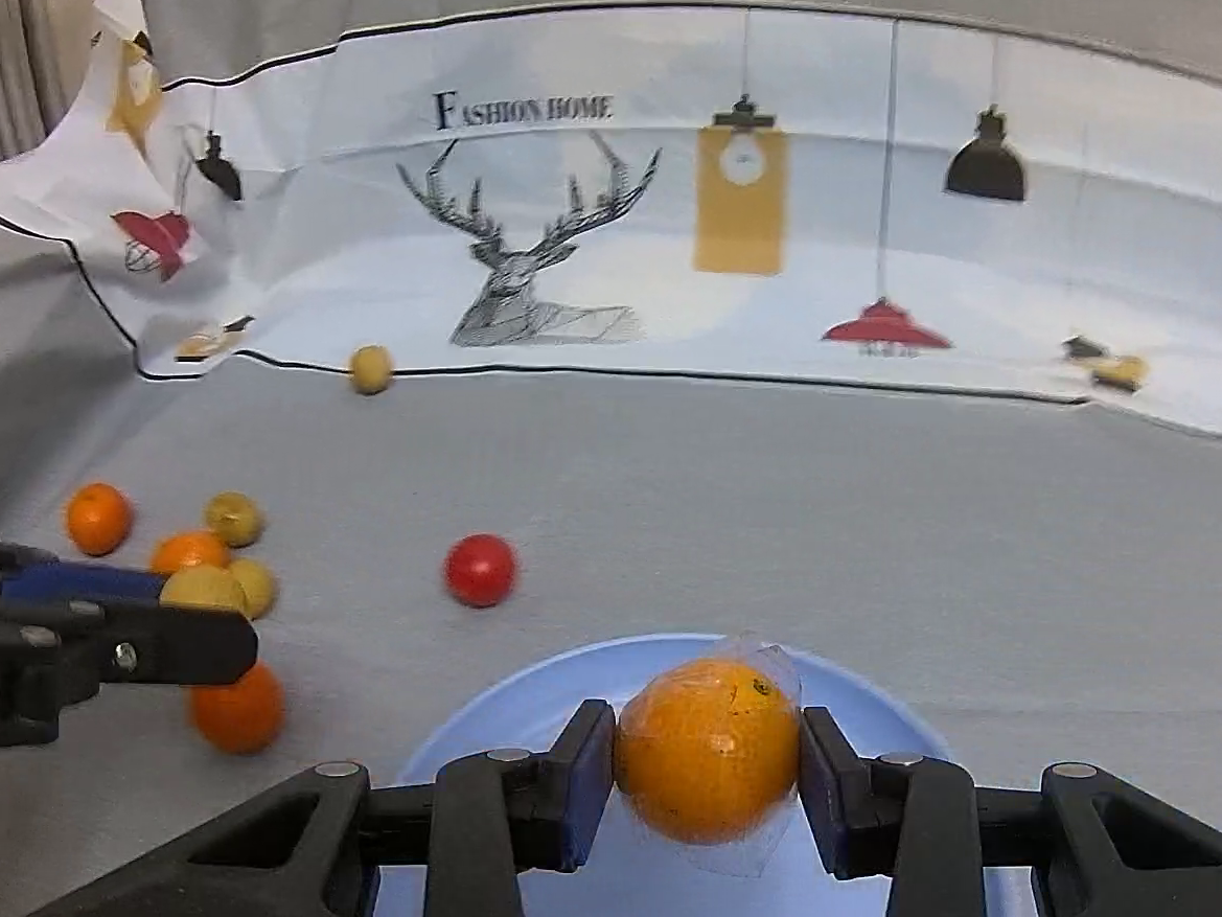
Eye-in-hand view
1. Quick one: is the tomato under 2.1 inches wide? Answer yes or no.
Yes.
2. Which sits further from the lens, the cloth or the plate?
The cloth.
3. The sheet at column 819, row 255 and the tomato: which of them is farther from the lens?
The sheet.
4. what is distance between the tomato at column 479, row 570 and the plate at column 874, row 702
6.6 inches.
